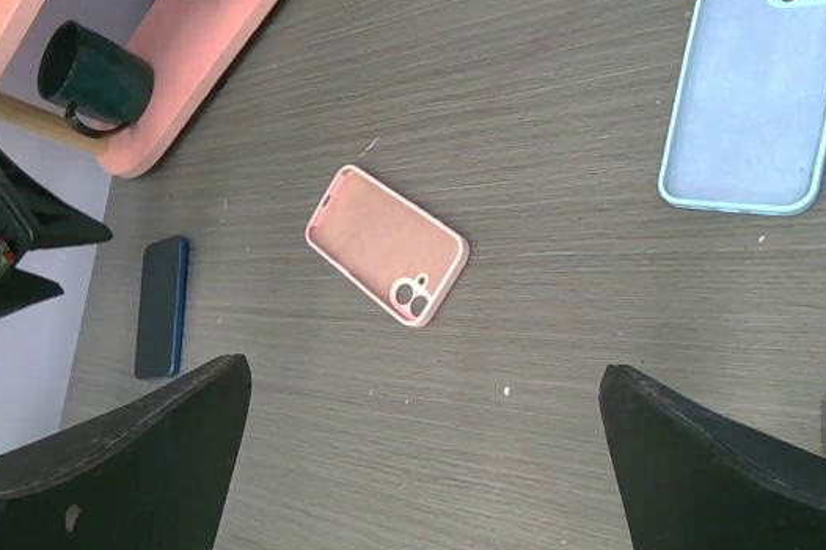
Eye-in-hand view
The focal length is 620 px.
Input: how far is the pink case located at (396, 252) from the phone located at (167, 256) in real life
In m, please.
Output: about 0.300 metres
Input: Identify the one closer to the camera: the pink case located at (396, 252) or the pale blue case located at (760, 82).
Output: the pale blue case
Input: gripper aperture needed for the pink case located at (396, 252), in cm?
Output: about 7.7 centimetres
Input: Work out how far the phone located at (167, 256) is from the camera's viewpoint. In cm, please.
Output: about 63.6 centimetres
